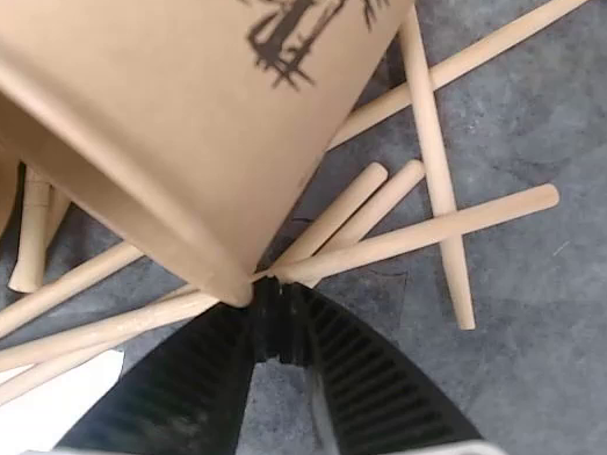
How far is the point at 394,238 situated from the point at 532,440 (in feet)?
0.20

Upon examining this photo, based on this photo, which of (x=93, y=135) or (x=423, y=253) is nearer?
(x=93, y=135)

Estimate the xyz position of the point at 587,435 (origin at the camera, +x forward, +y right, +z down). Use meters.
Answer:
(0.133, 0.072, 0.053)

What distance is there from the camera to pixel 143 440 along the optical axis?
0.262ft

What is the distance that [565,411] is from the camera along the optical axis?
133 millimetres

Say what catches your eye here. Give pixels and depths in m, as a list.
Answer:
- tipped cup (174, 60): 0.066 m

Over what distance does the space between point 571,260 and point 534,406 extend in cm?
3.9

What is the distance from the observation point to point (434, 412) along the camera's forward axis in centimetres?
8.9

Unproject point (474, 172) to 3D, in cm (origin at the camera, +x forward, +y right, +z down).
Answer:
(13.9, 4.6, -1.5)

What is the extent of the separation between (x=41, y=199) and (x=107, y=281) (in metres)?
0.03

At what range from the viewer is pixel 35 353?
0.427 ft

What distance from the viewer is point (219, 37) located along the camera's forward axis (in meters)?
0.07

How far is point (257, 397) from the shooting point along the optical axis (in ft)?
0.44

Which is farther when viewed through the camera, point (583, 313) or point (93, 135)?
point (583, 313)

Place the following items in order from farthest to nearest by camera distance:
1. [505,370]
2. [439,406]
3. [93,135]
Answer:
1. [505,370]
2. [439,406]
3. [93,135]

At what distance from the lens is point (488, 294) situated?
5.35 inches

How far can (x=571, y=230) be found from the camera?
137mm

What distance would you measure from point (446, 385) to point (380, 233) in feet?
0.14
